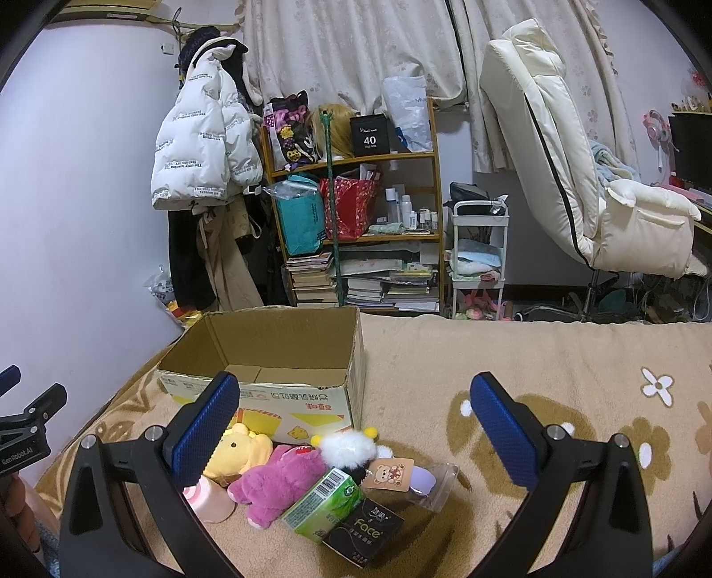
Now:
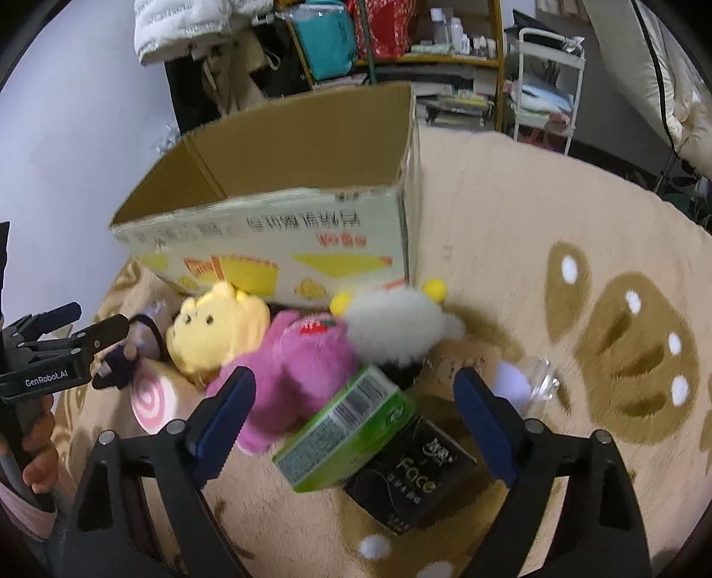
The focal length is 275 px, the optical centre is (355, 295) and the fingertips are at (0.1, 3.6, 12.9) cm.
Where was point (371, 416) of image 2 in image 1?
[336, 489]
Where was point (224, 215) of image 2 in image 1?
[258, 389]
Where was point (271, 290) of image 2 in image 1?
[273, 432]
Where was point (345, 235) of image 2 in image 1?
[320, 404]
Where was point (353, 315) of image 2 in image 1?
[324, 445]
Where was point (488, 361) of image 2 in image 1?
[406, 467]
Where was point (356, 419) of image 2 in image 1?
[328, 491]
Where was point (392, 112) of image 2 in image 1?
[342, 335]
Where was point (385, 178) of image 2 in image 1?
[337, 382]
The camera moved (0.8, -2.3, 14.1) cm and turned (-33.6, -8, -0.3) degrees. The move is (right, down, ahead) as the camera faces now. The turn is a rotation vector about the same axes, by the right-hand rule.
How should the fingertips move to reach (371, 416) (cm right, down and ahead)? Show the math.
Same point in image 1: (336, 489)
Lens distortion: too large to triangulate
Estimated depth ≈ 11.8 cm
Right of the camera ≈ 0.8 cm
Down from the camera ≈ 5.6 cm
From the fingertips = (right, down, depth) − fingertips = (0.8, 5.6, 11.8) − (0.1, 3.6, 12.9) = (0.7, 2.0, -1.1) cm
Would the fingertips close on that exact spot? maybe
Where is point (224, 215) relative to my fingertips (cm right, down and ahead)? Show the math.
Same point in image 1: (258, 389)
Lens distortion: large, but it mostly cancels out here
With the camera's turn undone = (258, 389) rotated by (33.6, 8, 0.3) degrees = (302, 222)
Disparity in x = 302 − 224 = 78 px
Pixels from centre = 302 − 355 = -53 px
Depth = (focal length × move right − pixels from centre × move ahead) ÷ disparity = (275 × 0.8 − (-53) × 14.1) ÷ 78 = (220 − (-747.3)) ÷ 78 = 967.3 ÷ 78 = 12.4 cm
Right of the camera ≈ -6.6 cm
Down from the camera ≈ -4.0 cm
From the fingertips = (right, down, depth) − fingertips = (-6.6, -4.0, 12.4) − (0.1, 3.6, 12.9) = (-6.7, -7.6, -0.5) cm
Would the fingertips close on that exact spot? no
